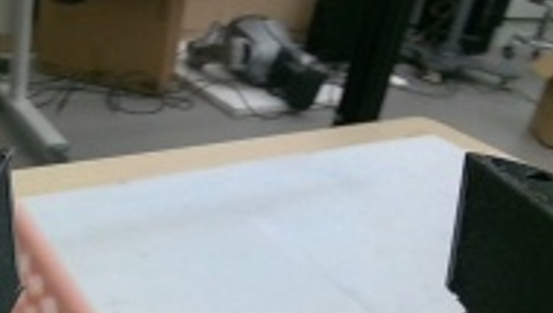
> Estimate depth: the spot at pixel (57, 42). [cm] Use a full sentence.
Seen from the camera, the spot at pixel (57, 42) lies at a depth of 236.8 cm.
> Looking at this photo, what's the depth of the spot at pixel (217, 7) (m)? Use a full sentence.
The spot at pixel (217, 7) lies at roughly 3.134 m from the camera.
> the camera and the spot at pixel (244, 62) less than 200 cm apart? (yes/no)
no
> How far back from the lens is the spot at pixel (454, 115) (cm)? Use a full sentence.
Along the camera's viewing axis, the spot at pixel (454, 115) is 302.3 cm out.
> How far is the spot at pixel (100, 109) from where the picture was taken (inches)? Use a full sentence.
The spot at pixel (100, 109) appears at a camera distance of 88.6 in.
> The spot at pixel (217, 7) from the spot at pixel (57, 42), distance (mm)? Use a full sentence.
Taking depth into account, the spot at pixel (217, 7) and the spot at pixel (57, 42) are 989 mm apart.
